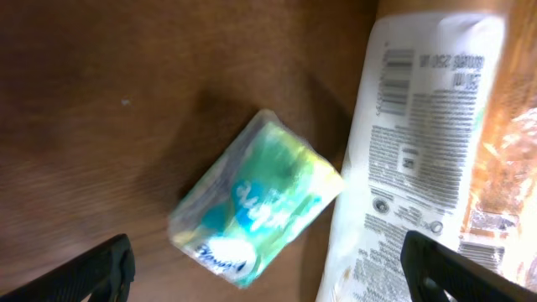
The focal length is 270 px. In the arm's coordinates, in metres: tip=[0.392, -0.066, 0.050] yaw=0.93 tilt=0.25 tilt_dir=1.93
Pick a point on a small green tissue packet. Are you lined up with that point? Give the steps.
Small green tissue packet: at (271, 184)
Going straight down, the gripper lands at: (259, 216)
Offset right in the image ≈ 0.005 m
Offset up in the image ≈ 0.015 m
Image right, in the arm's axes = (cos(yaw), sin(yaw)) = (cos(0.93), sin(0.93)) = (0.598, 0.802)
Image up, in the arm's axes = (-sin(yaw), cos(yaw)) = (-0.802, 0.598)
Move = offset right × image right + offset up × image up = 0.005 × (0.598, 0.802) + 0.015 × (-0.802, 0.598) = (-0.009, 0.013) m
Target = tip + move = (0.392, -0.066) + (-0.009, 0.013) = (0.383, -0.053) m
Length of the move = √((-0.009)² + 0.013²) = 0.016 m
Lined up (within 0.02 m)? 0.016 < 0.02, so yes
